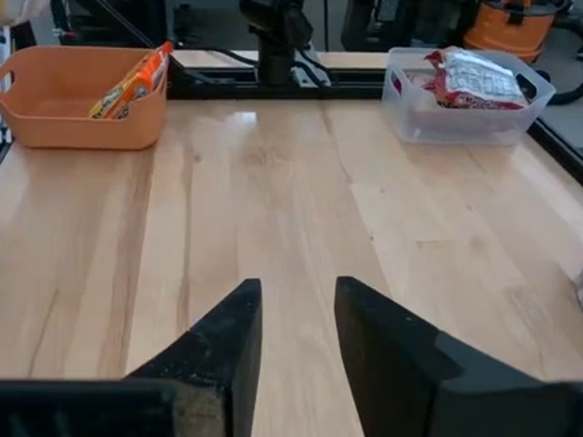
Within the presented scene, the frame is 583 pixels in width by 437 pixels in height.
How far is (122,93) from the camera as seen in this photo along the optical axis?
467mm

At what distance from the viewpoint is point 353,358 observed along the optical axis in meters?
0.092

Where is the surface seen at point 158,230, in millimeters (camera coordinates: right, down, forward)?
(-137, 13, 420)

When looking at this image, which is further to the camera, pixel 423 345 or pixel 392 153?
pixel 392 153

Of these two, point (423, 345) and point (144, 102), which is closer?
point (423, 345)

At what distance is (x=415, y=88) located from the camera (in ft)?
1.799

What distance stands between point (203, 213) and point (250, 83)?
11.05 inches

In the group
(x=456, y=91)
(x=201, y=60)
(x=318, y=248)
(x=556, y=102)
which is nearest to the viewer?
(x=318, y=248)

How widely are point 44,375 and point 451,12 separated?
10.187 ft

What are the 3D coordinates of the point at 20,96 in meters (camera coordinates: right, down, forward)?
(-0.351, -0.158, 0.510)

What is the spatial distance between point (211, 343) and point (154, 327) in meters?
0.299

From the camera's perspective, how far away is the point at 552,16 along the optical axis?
260.9 cm

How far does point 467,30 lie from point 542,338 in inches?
114.95

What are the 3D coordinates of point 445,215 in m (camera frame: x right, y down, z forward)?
(0.172, -0.004, 0.487)

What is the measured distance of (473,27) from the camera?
2751 millimetres

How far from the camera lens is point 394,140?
592 mm

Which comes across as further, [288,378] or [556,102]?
[556,102]

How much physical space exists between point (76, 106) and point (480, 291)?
1.817ft

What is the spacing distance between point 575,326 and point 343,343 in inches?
15.16

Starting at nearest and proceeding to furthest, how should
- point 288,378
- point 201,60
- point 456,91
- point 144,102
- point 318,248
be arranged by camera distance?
1. point 288,378
2. point 318,248
3. point 144,102
4. point 456,91
5. point 201,60

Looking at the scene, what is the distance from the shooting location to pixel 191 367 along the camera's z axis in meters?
0.060

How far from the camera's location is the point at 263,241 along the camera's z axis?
426 mm

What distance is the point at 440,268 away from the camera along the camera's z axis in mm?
426
